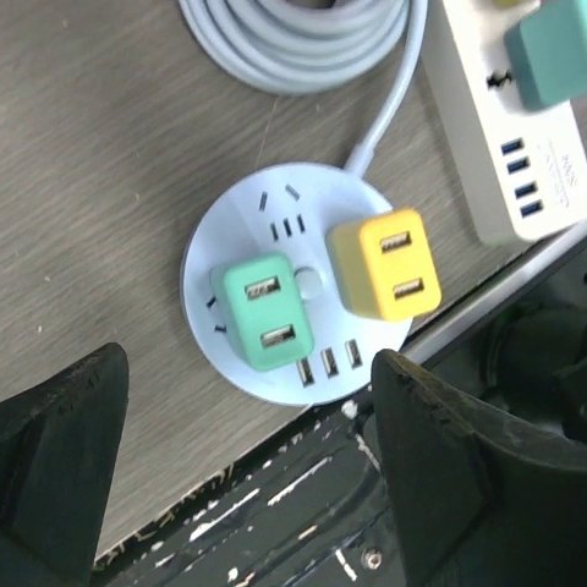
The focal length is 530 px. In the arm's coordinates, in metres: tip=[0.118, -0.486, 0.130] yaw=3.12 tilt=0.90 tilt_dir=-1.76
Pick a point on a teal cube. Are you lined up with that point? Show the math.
Teal cube: pixel (269, 333)
Going straight down, the gripper lands at: (212, 339)
Error right in the image ≈ 0.016 m
Error up in the image ≈ 0.005 m
Image right, in the arm's axes = (cos(yaw), sin(yaw)) = (cos(3.12), sin(3.12)) = (-1.000, 0.022)
Image up, in the arm's axes = (-sin(yaw), cos(yaw)) = (-0.022, -1.000)
Move = error right · image right + error up · image up = 0.016 · (-1.000, 0.022) + 0.005 · (-0.022, -1.000) = (-0.016, -0.005) m
New position = tip + move = (0.118, -0.486) + (-0.016, -0.005) = (0.102, -0.491) m
Distance to move = √((-0.016)² + (-0.005)²) = 0.017 m
Lined up (within 0.02 m)? 0.017 < 0.02, so yes
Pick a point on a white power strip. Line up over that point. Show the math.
White power strip: pixel (521, 162)
Going straight down, the gripper lands at: (212, 339)
Error right in the image ≈ 0.149 m
Error up in the image ≈ 0.083 m
Image right, in the arm's axes = (cos(yaw), sin(yaw)) = (cos(3.12), sin(3.12)) = (-1.000, 0.022)
Image up, in the arm's axes = (-sin(yaw), cos(yaw)) = (-0.022, -1.000)
Move = error right · image right + error up · image up = 0.149 · (-1.000, 0.022) + 0.083 · (-0.022, -1.000) = (-0.151, -0.080) m
New position = tip + move = (0.118, -0.486) + (-0.151, -0.080) = (-0.033, -0.566) m
Distance to move = √((-0.151)² + (-0.080)²) = 0.171 m
Lined up before the move (within 0.02 m)? 0.171 ≥ 0.02, so no
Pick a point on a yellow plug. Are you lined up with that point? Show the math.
Yellow plug: pixel (380, 256)
Going straight down, the gripper lands at: (212, 339)
Error right in the image ≈ 0.056 m
Error up in the image ≈ 0.032 m
Image right, in the arm's axes = (cos(yaw), sin(yaw)) = (cos(3.12), sin(3.12)) = (-1.000, 0.022)
Image up, in the arm's axes = (-sin(yaw), cos(yaw)) = (-0.022, -1.000)
Move = error right · image right + error up · image up = 0.056 · (-1.000, 0.022) + 0.032 · (-0.022, -1.000) = (-0.057, -0.031) m
New position = tip + move = (0.118, -0.486) + (-0.057, -0.031) = (0.061, -0.517) m
Distance to move = √((-0.057)² + (-0.031)²) = 0.065 m
Lined up (within 0.02 m)? 0.065 ≥ 0.02, so no
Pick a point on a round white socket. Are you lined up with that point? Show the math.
Round white socket: pixel (276, 213)
Going straight down, the gripper lands at: (212, 339)
Error right in the image ≈ 0.028 m
Error up in the image ≈ 0.055 m
Image right, in the arm's axes = (cos(yaw), sin(yaw)) = (cos(3.12), sin(3.12)) = (-1.000, 0.022)
Image up, in the arm's axes = (-sin(yaw), cos(yaw)) = (-0.022, -1.000)
Move = error right · image right + error up · image up = 0.028 · (-1.000, 0.022) + 0.055 · (-0.022, -1.000) = (-0.029, -0.054) m
New position = tip + move = (0.118, -0.486) + (-0.029, -0.054) = (0.089, -0.540) m
Distance to move = √((-0.029)² + (-0.054)²) = 0.061 m
Lined up (within 0.02 m)? 0.061 ≥ 0.02, so no
